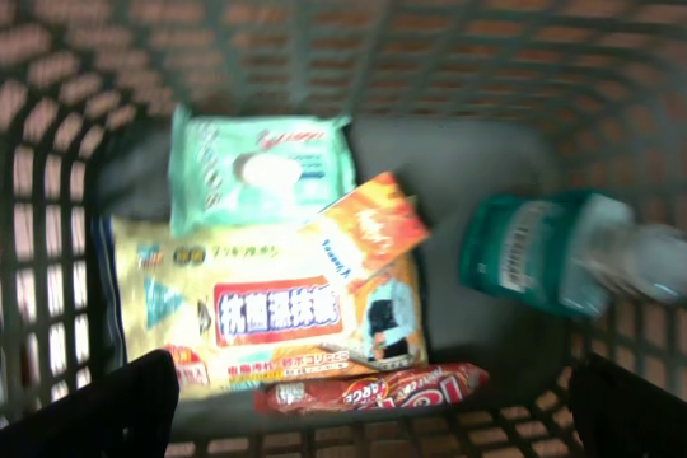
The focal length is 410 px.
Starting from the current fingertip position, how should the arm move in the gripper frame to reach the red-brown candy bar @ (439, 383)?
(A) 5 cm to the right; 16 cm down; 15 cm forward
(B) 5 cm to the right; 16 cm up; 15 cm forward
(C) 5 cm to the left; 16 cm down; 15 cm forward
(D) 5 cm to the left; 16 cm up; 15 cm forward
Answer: (A) 5 cm to the right; 16 cm down; 15 cm forward
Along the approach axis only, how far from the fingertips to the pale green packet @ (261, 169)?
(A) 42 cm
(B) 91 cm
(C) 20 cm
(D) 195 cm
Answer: (C) 20 cm
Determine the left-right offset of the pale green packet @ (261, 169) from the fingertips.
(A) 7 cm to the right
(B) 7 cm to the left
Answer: (B) 7 cm to the left
